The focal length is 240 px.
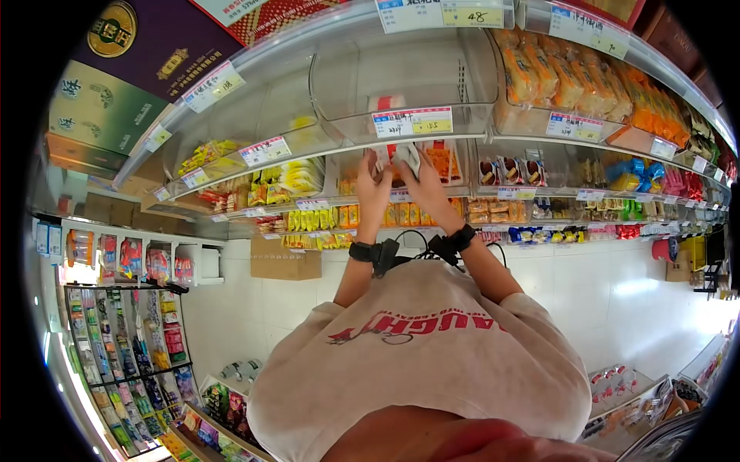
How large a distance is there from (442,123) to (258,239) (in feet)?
5.411

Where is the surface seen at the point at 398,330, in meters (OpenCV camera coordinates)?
(0.015, 0.125, 0.299)

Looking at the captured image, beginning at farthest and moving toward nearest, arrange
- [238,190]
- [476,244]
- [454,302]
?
[238,190] > [476,244] > [454,302]

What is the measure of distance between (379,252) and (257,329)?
2321 mm

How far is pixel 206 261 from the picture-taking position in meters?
1.875

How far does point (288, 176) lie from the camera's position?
0.567 metres

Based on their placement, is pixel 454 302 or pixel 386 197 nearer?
pixel 454 302

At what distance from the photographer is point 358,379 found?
211 millimetres

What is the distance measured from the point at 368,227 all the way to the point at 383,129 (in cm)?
19.6

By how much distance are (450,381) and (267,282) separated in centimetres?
205.4

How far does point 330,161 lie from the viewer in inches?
25.02

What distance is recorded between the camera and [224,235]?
1.988 metres

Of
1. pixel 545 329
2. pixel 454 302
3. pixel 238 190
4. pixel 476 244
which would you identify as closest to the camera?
pixel 545 329

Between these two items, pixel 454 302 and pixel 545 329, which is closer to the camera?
pixel 545 329

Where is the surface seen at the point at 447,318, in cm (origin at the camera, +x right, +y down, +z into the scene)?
(8.3, 11.3, 30.4)

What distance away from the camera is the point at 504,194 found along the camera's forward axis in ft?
1.729

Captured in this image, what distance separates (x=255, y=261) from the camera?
59.31 inches

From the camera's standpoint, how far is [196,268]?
1.728 m

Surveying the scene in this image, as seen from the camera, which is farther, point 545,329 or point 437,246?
point 437,246

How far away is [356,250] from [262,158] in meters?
0.248

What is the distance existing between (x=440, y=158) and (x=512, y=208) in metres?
0.364

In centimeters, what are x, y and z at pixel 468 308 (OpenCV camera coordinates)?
(12.5, 11.0, 33.5)

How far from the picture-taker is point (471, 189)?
629mm
